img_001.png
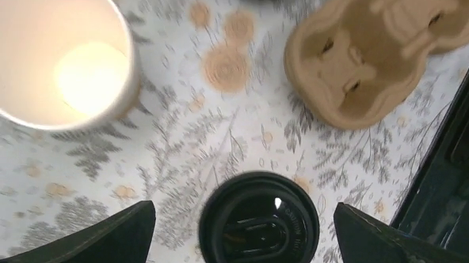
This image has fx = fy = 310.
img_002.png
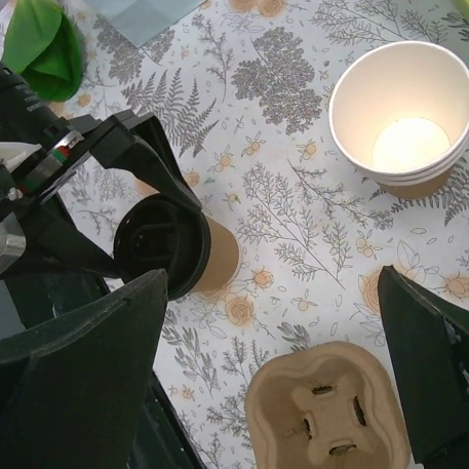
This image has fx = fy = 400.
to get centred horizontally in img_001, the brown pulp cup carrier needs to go left.
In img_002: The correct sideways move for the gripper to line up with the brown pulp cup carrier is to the right.
